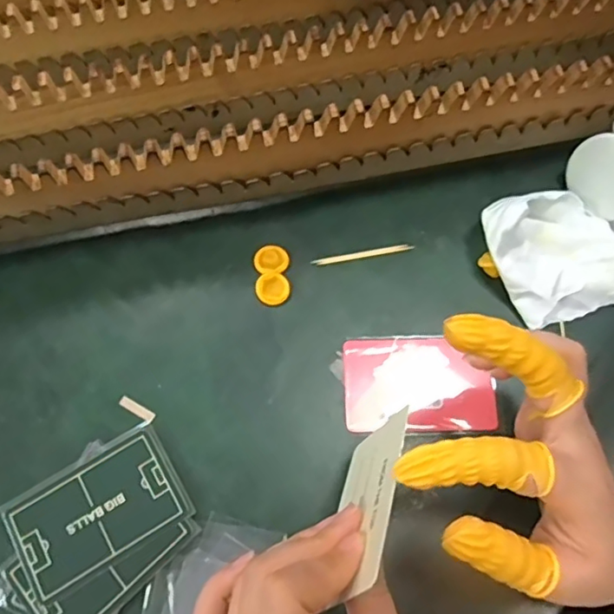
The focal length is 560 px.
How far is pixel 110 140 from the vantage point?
0.351m

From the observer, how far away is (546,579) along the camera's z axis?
227mm

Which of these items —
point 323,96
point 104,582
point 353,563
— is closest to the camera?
point 353,563

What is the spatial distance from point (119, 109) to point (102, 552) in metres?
0.248

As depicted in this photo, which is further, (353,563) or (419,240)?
(419,240)

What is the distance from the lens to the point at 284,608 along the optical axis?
0.194 m

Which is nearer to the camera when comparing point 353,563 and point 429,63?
point 353,563

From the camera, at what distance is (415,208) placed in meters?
0.371

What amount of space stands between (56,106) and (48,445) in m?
0.194

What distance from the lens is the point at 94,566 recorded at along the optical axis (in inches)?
11.44

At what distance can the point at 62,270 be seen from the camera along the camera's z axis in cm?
36.2

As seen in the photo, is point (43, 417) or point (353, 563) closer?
point (353, 563)

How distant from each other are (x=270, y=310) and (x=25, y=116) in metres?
0.181

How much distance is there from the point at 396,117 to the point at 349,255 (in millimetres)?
89

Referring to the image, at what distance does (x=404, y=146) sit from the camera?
33.9cm

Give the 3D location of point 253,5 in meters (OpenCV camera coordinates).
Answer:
(-0.033, -0.189, 0.354)

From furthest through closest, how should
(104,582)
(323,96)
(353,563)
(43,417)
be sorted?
(323,96), (43,417), (104,582), (353,563)

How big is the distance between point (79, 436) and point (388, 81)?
28.5cm

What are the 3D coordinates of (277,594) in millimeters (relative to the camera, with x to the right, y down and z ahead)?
(-10, 100, 196)

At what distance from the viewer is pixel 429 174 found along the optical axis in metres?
0.381

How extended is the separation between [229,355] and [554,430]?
0.182m

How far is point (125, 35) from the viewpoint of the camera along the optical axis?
35.4cm

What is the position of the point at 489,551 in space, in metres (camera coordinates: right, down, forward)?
(0.071, 0.095, 0.219)
